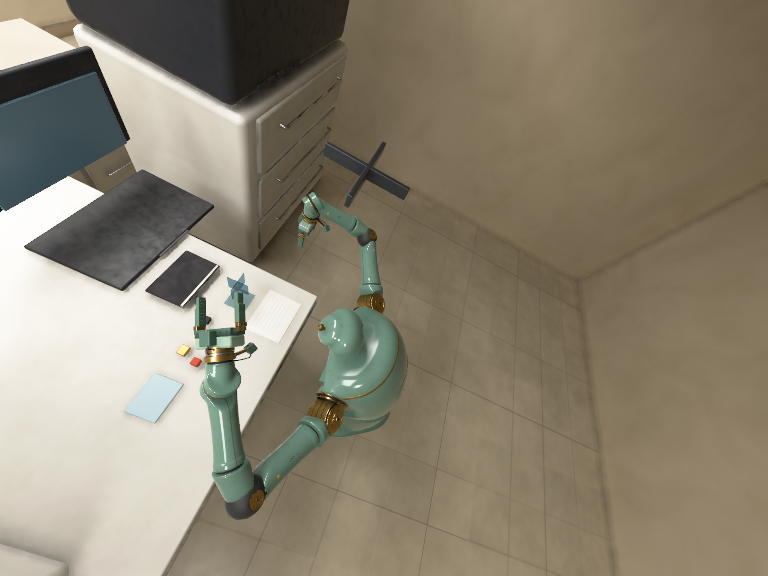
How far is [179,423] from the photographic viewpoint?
2.948 feet

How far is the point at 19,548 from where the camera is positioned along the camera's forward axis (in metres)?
0.681

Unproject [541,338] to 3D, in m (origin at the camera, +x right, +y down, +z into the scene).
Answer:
(1.594, 0.511, 2.800)

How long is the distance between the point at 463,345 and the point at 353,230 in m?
1.635

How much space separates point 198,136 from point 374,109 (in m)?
1.863

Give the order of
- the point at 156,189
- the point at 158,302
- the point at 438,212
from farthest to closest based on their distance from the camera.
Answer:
the point at 438,212
the point at 156,189
the point at 158,302

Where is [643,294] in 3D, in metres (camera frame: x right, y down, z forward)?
(2.503, 0.063, 2.670)

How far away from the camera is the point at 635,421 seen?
2255mm

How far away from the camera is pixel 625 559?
1934mm

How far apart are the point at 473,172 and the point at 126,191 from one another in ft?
8.894

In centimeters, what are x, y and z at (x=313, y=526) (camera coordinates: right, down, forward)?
(-37.9, 128.3, 148.9)

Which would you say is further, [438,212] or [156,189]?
[438,212]

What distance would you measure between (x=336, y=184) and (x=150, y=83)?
171.9 centimetres

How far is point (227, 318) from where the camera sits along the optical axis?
110.0cm

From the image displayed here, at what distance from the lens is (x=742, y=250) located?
6.995 feet

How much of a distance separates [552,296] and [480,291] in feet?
3.421

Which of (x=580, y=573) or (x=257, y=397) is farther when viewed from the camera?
(x=580, y=573)

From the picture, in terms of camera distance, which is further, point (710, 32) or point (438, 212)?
point (438, 212)

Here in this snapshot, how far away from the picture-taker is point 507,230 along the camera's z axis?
3.230m

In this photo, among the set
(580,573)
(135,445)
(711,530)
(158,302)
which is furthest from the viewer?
(580,573)

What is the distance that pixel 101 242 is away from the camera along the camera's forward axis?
3.435ft

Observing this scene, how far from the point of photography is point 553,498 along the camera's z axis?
205.0 centimetres

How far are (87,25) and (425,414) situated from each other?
8.421 ft
